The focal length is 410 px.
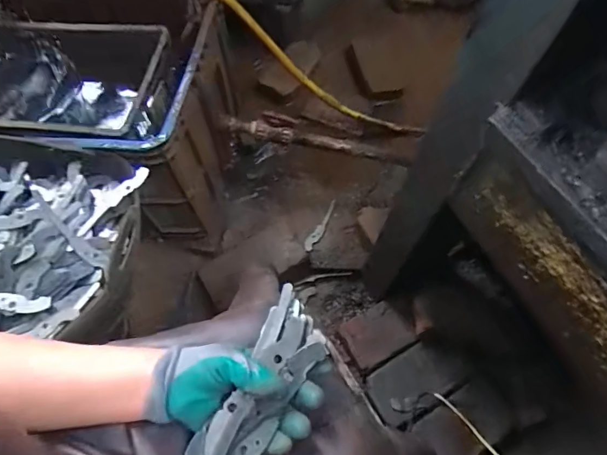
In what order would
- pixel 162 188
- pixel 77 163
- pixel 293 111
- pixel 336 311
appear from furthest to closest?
pixel 293 111, pixel 336 311, pixel 162 188, pixel 77 163

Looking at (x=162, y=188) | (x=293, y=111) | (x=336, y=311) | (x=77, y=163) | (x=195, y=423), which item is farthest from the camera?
(x=293, y=111)

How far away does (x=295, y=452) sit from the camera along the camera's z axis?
401 mm

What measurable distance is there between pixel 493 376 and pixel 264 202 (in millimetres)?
692

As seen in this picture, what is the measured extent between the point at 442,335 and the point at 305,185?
0.52 meters

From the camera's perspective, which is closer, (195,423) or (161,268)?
(195,423)

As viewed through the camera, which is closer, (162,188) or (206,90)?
(162,188)

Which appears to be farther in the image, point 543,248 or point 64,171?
point 64,171

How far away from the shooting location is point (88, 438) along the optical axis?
0.40 meters

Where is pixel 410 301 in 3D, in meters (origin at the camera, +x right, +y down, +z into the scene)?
(0.248, 0.171, 0.945)

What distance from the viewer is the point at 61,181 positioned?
73.5cm

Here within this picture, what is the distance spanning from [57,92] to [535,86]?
3.503 ft

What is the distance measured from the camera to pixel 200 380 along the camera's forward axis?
39.0cm

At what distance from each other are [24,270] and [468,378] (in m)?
0.83

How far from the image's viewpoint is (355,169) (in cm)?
110.4

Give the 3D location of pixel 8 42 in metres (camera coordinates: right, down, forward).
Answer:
(-0.701, -0.443, 1.018)

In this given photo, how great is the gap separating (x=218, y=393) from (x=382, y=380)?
1.767 ft

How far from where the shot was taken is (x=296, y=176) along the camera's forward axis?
3.792 ft

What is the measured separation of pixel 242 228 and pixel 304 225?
240 millimetres

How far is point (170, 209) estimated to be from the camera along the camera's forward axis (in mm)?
883

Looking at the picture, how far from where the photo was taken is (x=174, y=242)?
39.21 inches

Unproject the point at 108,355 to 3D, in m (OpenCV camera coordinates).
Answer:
(-0.184, 0.121, 0.400)

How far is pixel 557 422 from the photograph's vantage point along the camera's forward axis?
78.4 centimetres
